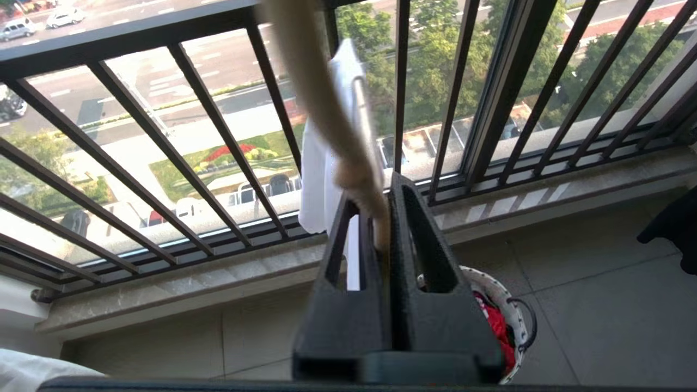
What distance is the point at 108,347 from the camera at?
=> It's 1.145m away.
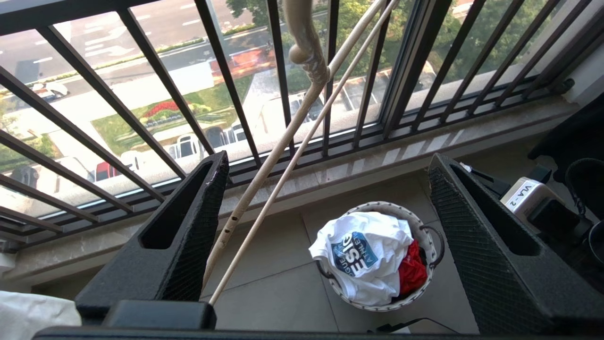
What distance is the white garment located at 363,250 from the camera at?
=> It's 0.878m away.
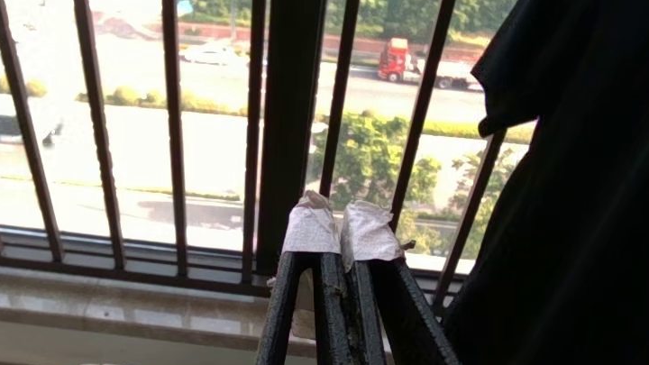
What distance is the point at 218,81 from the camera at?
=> It's 1.097m away.
